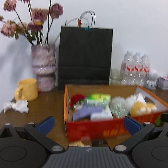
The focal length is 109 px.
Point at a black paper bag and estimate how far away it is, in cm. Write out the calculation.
Location: (85, 58)
Edge pixels: (58, 58), (111, 60)
Span in the image = √((111 - 58)² + (60 - 58)²) = 53 px
True span ≈ 25.0 cm
Depth = focal length · true span / span in the image = 109 · 25.0 / 53 = 51.4 cm
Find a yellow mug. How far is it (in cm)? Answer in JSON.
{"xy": [27, 89], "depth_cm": 41.1}
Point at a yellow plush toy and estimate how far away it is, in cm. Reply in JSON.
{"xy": [142, 108], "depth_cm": 31.3}
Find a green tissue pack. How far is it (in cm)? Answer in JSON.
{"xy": [99, 98], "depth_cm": 32.4}
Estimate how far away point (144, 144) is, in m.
0.059
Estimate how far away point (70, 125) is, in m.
0.223
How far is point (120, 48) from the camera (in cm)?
60.8
